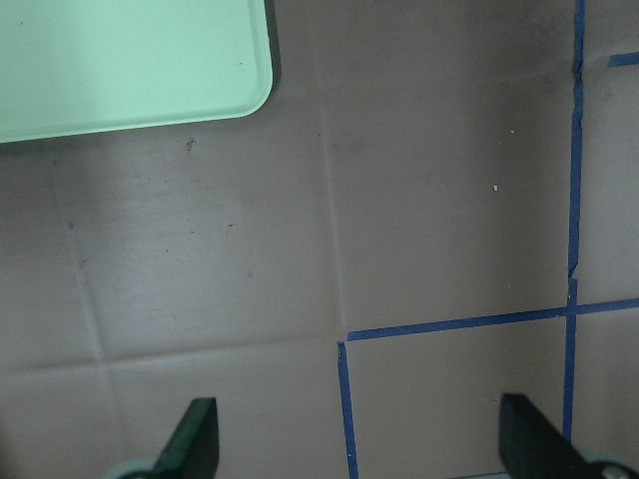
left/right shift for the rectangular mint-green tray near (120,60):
left: 0.19 m
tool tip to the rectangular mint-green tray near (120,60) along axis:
0.25 m
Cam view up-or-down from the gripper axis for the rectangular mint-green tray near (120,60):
up
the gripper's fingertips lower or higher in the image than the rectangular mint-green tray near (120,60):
lower
